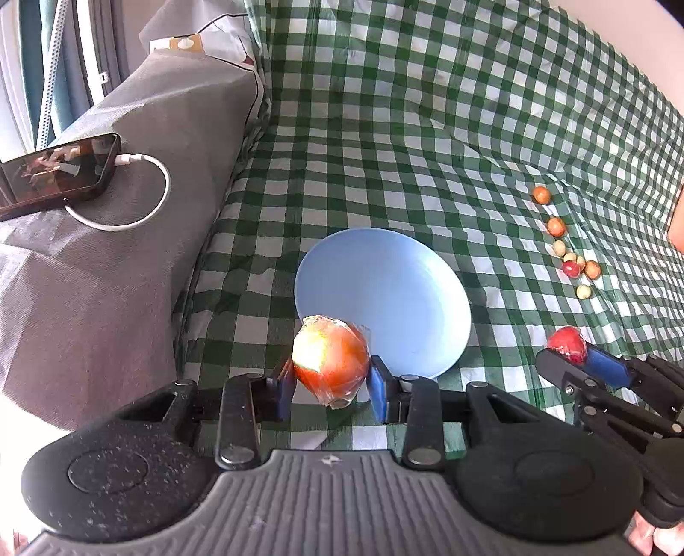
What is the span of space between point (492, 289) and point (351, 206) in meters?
0.229

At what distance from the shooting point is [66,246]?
0.160 m

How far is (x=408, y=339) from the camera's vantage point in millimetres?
328

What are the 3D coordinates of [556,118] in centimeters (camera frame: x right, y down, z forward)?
(52.4, -39.0, 53.2)

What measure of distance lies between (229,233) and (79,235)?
21.6 centimetres

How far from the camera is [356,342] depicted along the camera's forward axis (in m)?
0.132

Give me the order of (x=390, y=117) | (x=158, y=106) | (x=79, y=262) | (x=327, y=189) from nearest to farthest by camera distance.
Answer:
(x=79, y=262) → (x=158, y=106) → (x=327, y=189) → (x=390, y=117)

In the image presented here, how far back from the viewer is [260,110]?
18.73 inches

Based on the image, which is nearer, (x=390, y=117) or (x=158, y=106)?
(x=158, y=106)

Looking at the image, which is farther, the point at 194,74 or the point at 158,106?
the point at 194,74

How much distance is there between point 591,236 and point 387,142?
47.9cm

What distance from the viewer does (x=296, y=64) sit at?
0.494 m

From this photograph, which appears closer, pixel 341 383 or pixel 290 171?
pixel 341 383

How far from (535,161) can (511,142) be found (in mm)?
86

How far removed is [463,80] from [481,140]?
0.138 meters

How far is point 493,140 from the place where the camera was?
0.588 m

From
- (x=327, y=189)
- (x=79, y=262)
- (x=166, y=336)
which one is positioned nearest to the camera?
(x=79, y=262)

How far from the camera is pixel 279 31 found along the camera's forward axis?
0.449 m

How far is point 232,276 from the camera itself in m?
0.339

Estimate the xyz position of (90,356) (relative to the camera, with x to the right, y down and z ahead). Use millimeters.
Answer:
(-156, 46, 156)

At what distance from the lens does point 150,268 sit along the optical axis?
213mm

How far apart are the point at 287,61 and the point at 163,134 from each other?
371 millimetres

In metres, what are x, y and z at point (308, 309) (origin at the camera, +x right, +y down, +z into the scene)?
(-0.025, 0.024, 0.314)
